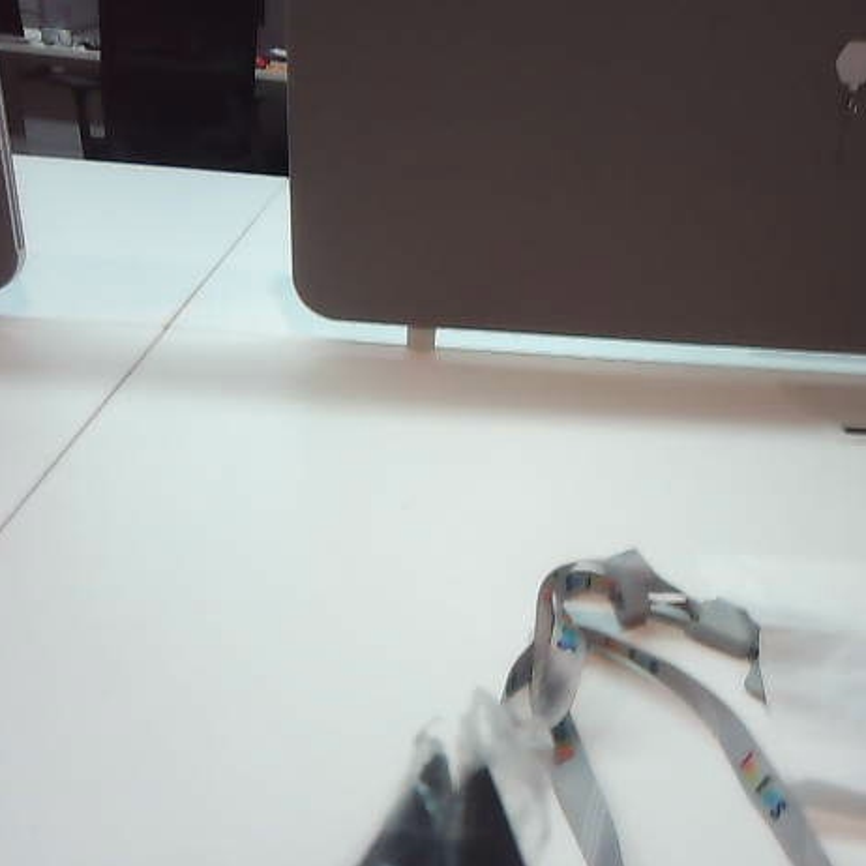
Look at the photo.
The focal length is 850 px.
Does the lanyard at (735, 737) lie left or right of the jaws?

Right

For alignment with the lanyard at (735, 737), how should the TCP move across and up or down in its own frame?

8.3 centimetres to the right; 17.4 centimetres down

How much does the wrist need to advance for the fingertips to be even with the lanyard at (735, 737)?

16.8 centimetres

